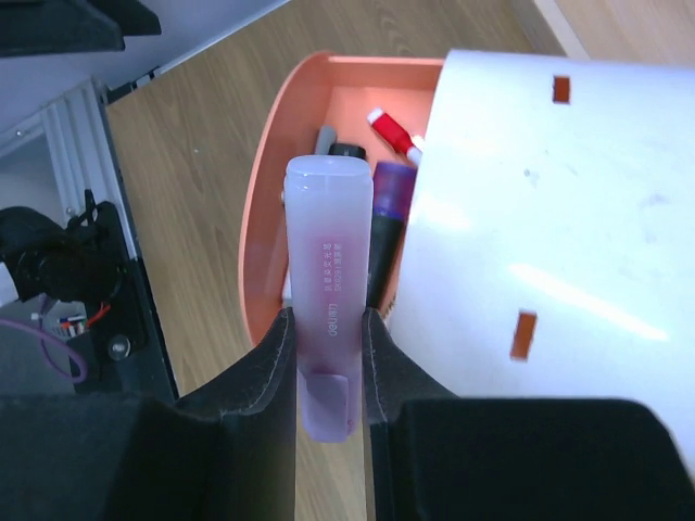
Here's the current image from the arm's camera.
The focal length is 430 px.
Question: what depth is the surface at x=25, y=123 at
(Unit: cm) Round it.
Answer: 61 centimeters.

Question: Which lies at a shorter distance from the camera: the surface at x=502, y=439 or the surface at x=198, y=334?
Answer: It's the surface at x=502, y=439.

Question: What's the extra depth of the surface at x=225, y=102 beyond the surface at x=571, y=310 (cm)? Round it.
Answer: by 36 centimeters

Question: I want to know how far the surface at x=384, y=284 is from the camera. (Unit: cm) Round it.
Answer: I'd say 25 centimeters.

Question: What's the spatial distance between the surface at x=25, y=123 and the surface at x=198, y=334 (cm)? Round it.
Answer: It comes to 43 centimeters.

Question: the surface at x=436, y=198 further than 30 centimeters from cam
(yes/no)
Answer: No

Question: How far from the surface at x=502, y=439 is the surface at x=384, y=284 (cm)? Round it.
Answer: ~22 centimeters

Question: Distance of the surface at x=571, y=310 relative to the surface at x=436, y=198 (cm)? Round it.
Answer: Looks like 7 centimeters.

